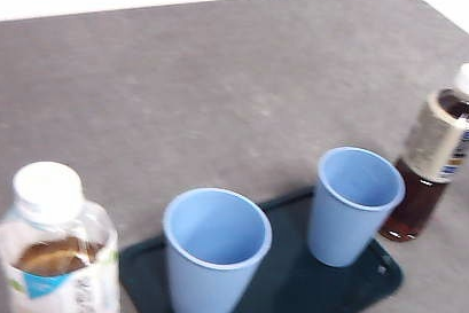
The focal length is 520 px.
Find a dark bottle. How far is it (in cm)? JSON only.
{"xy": [439, 148], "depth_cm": 52.3}
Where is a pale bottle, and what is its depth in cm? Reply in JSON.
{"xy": [56, 263], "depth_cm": 29.1}
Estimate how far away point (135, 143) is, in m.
0.614
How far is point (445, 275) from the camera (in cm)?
59.7
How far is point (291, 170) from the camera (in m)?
0.652
